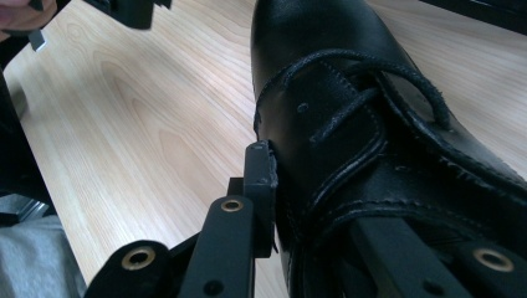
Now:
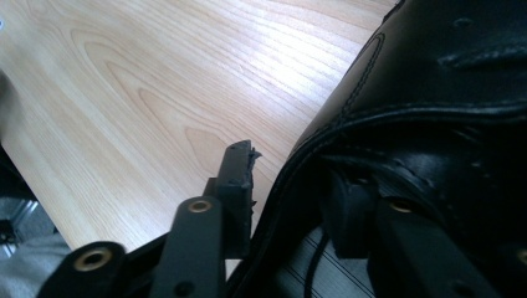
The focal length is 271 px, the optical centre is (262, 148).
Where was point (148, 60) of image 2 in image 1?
[144, 78]
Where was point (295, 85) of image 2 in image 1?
[241, 105]
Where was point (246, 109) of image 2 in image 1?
[204, 120]
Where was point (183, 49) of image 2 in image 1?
[169, 72]
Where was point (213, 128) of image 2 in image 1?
[179, 132]
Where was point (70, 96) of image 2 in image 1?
[82, 100]
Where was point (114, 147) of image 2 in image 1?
[107, 140]
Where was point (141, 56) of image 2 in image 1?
[139, 75]
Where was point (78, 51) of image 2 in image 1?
[96, 67]
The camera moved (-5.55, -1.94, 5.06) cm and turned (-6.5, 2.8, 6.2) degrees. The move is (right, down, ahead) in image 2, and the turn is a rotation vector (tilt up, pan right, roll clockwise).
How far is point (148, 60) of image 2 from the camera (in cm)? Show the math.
Same point in image 1: (144, 78)
Lens distortion: small
With the camera's turn undone = (144, 78) rotated by (6.5, -2.8, -6.2) degrees = (114, 57)
Shift in x = 114 - 148 = -34 px
Pixels from centre = 114 - 262 = -148 px
Depth = (focal length * move right - pixels from centre * move ahead) / shift = (271 * (-5.55) - (-148) * 5.06) / (-34) = (-1504.05 - (-748.88)) / (-34) = -755.17 / (-34) = 22.2 cm
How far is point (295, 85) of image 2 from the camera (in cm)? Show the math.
Same point in image 1: (241, 105)
Lens distortion: small
With the camera's turn undone = (241, 105) rotated by (6.5, -2.8, -6.2) degrees = (221, 76)
Shift in x = 221 - 295 = -74 px
Pixels from centre = 221 - 262 = -41 px
Depth = (focal length * move right - pixels from centre * move ahead) / shift = (271 * (-5.55) - (-41) * 5.06) / (-74) = (-1504.05 - (-207.46)) / (-74) = -1296.59 / (-74) = 17.5 cm
